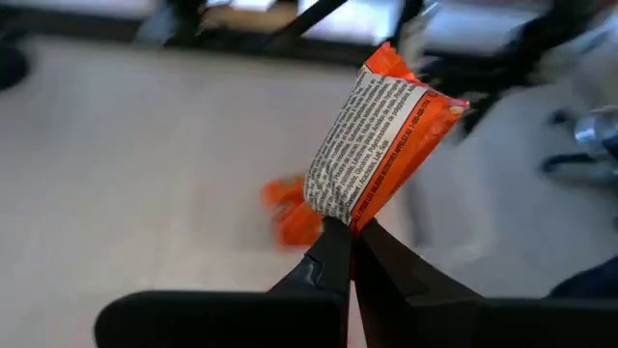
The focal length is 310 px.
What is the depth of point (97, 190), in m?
0.398
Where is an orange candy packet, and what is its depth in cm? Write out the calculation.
Pixel: (380, 146)
Edge pixels: (321, 214), (418, 81)
Size in pixels = √((418 − 321)² + (214 − 81)²) = 165 px
Actual size ≈ 5.0 cm
Distance from the camera = focal length × actual size / size in pixels = 310 × 5.0 / 165 = 9.4 cm
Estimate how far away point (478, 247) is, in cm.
41.3
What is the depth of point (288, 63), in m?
0.562
